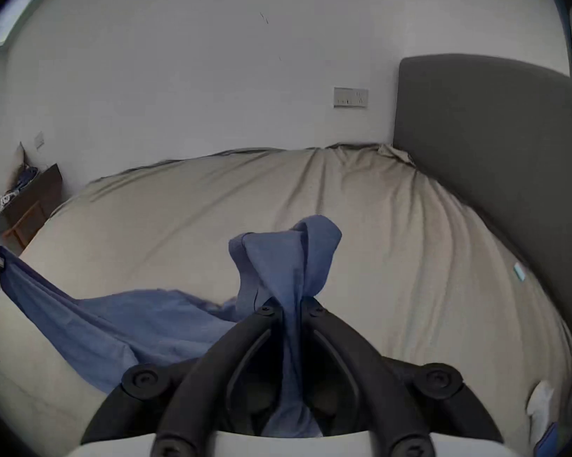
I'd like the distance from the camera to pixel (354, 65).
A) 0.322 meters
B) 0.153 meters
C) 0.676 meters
C)

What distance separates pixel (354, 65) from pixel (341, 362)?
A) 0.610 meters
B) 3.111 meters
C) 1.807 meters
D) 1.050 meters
D)

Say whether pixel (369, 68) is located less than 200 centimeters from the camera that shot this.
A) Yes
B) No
A)

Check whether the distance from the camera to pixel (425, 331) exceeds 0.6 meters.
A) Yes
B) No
B)

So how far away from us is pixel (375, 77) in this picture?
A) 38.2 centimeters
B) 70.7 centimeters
B)

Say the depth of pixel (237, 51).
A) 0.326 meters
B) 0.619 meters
B)

